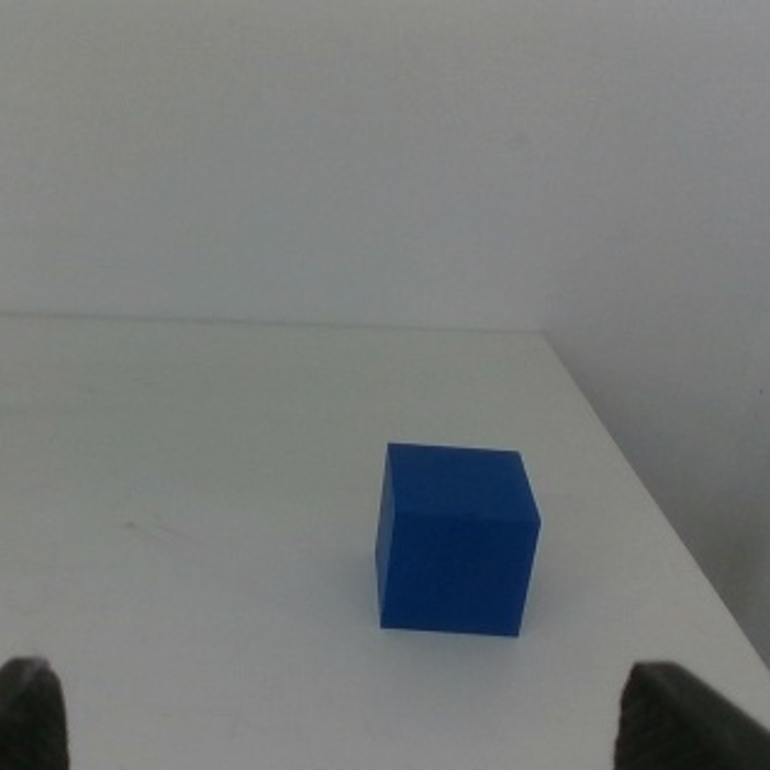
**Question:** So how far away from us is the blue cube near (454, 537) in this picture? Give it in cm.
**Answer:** 37.0 cm.

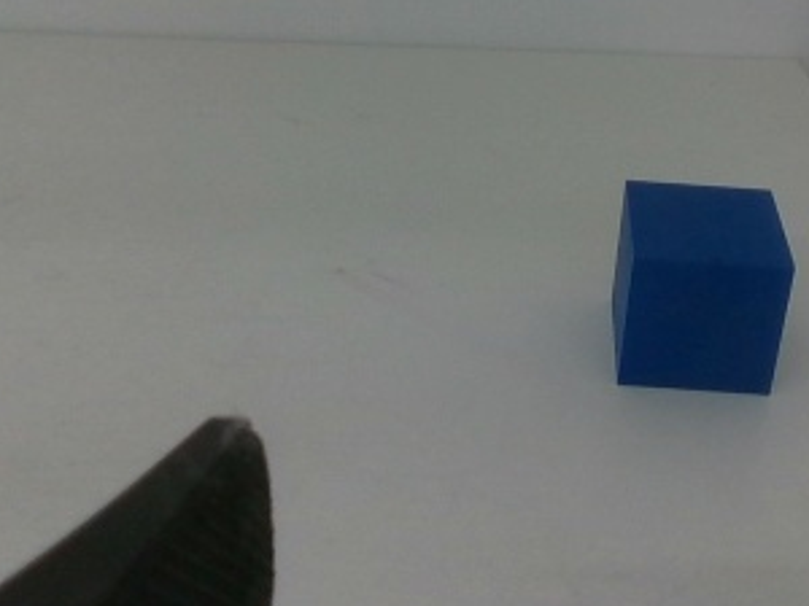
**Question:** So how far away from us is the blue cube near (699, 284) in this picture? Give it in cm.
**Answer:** 36.9 cm.

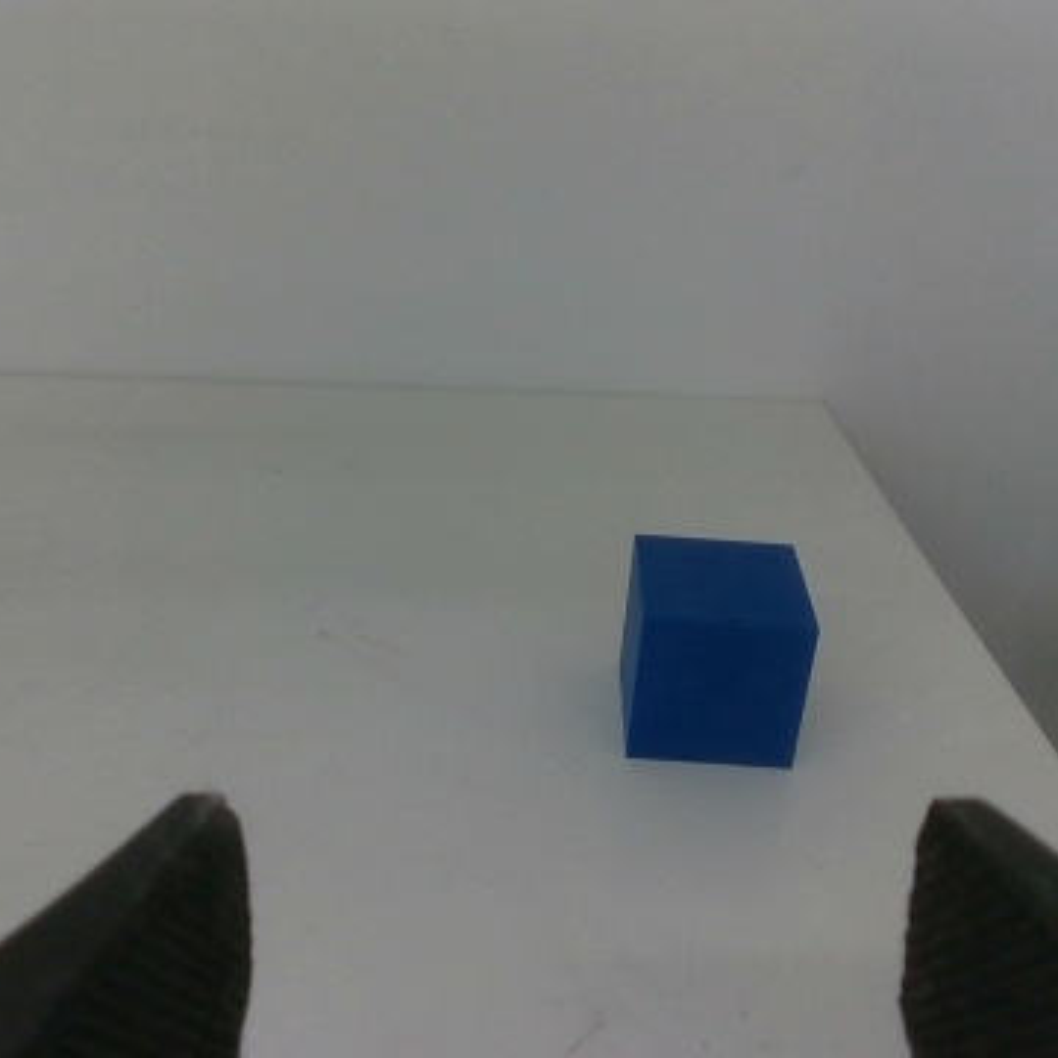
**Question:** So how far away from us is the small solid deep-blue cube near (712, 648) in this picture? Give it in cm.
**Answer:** 37.0 cm.

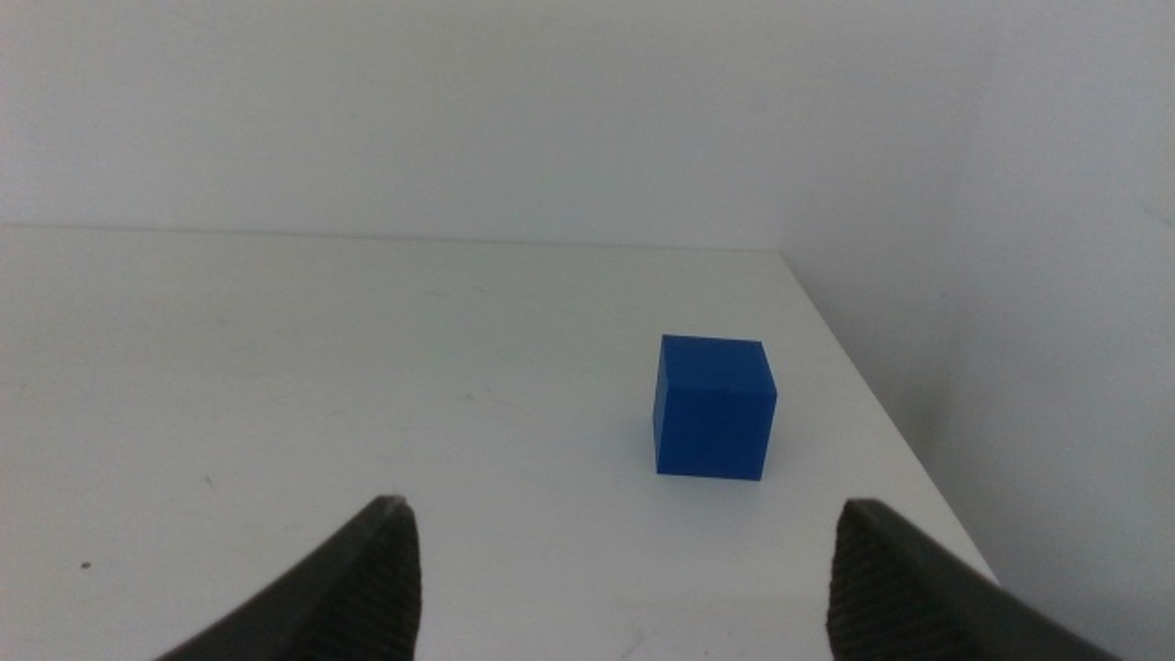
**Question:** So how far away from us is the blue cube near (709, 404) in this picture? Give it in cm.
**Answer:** 37.0 cm.

